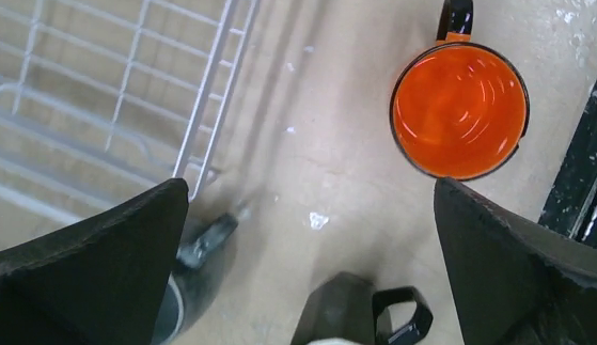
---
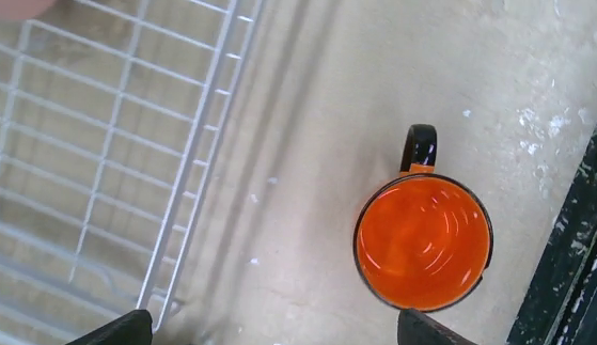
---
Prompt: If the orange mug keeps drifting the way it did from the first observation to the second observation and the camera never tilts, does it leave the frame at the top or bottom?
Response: Bottom

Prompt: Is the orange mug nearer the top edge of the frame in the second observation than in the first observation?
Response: No

